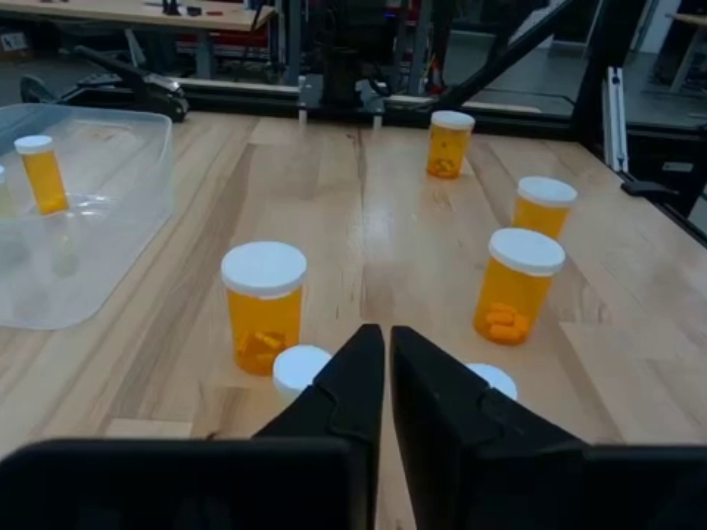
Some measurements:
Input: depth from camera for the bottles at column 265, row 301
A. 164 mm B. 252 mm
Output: B
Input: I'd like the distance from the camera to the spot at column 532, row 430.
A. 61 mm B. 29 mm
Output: A
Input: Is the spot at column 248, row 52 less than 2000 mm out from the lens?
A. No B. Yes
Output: A
